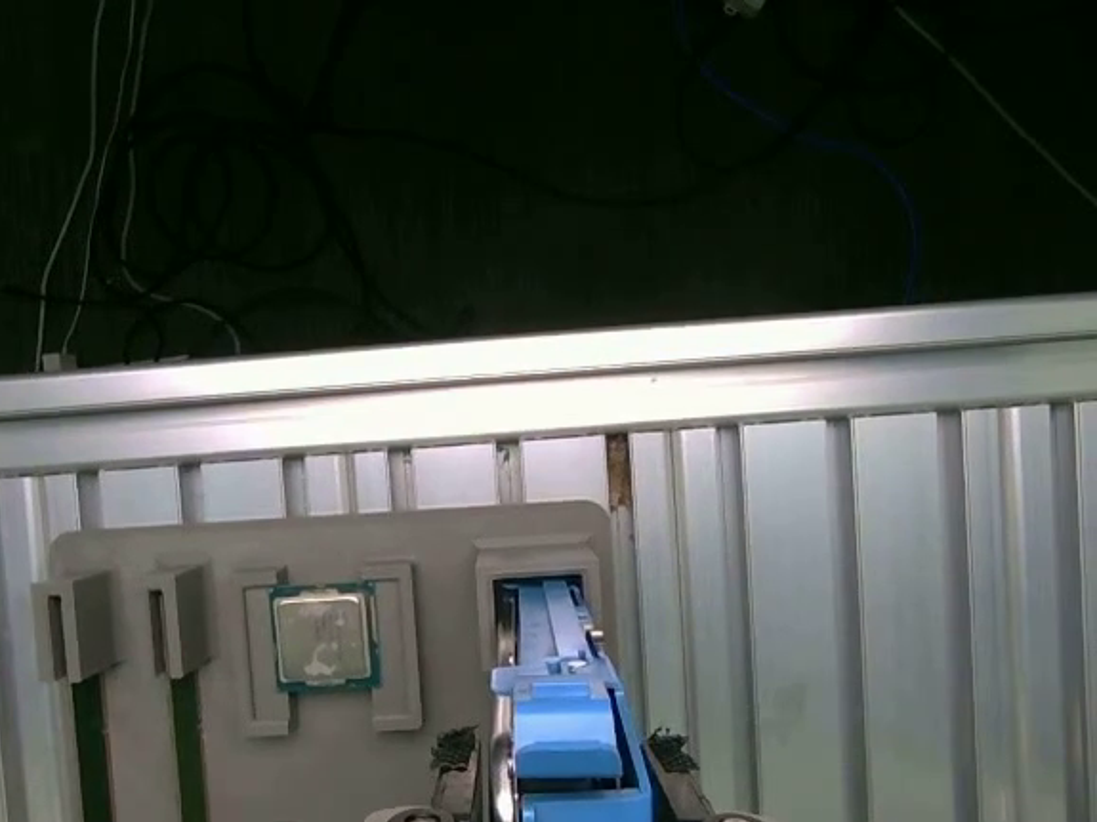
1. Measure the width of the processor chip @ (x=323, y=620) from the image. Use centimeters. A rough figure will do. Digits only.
3
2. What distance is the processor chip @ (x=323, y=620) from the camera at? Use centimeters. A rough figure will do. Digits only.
26
